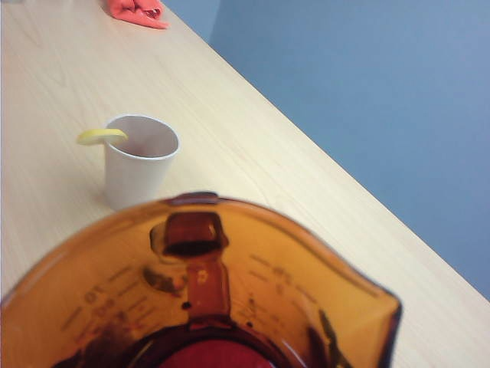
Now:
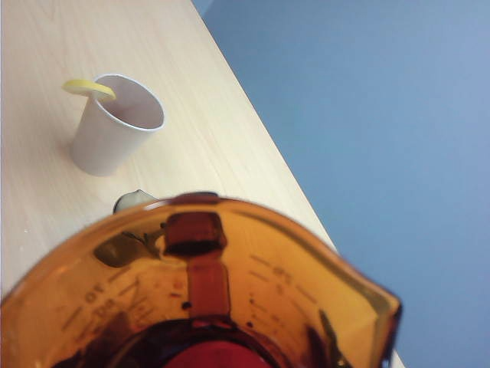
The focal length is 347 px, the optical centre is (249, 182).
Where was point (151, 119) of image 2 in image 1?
[167, 147]
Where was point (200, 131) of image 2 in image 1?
[225, 143]
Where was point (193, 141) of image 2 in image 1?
[220, 155]
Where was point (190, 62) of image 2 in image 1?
[199, 82]
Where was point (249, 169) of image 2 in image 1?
[284, 166]
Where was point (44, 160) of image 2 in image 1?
[83, 214]
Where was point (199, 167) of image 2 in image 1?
[232, 178]
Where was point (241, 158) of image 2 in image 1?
[272, 157]
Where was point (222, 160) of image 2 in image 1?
[253, 165]
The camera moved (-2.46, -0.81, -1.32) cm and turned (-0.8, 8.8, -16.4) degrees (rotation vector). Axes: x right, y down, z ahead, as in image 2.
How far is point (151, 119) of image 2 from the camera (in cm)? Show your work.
Match in image 1: (167, 147)
Lens distortion: small
Corrected for the turn = (167, 147) rotated by (0.8, -8.8, 16.4) degrees = (124, 110)
Shift in x = 124 − 151 = -27 px
Pixels from centre = 124 − 249 = -125 px
Depth = (focal length × move right − pixels from centre × move ahead) ÷ shift = (347 × (-2.46) − (-125) × (-1.32)) ÷ (-27) = (-853.62 − 165) ÷ (-27) = -1018.62 ÷ (-27) = 37.7 cm
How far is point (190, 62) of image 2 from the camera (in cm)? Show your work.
Match in image 1: (199, 82)
Lens distortion: small
Corrected for the turn = (199, 82) rotated by (0.8, -8.8, 16.4) degrees = (176, 56)
Shift in x = 176 − 190 = -14 px
Pixels from centre = 176 − 249 = -73 px
Depth = (focal length × move right − pixels from centre × move ahead) ÷ shift = (347 × (-2.46) − (-73) × (-1.32)) ÷ (-14) = (-853.62 − 96.36) ÷ (-14) = -949.98 ÷ (-14) = 67.9 cm
